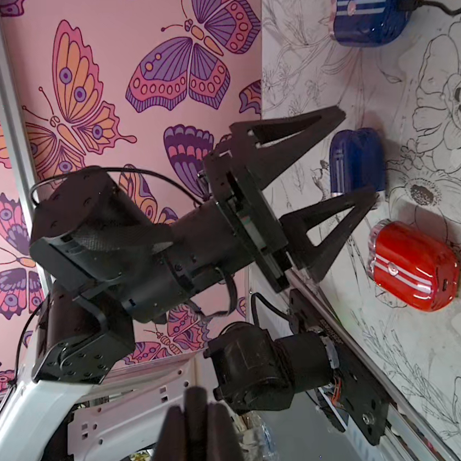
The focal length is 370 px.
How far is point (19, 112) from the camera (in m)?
0.57
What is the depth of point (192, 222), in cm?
27.6
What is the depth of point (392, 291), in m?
0.30
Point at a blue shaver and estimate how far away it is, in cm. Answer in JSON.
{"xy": [370, 4], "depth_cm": 28.0}
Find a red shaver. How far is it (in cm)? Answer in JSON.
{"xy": [416, 266], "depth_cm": 27.5}
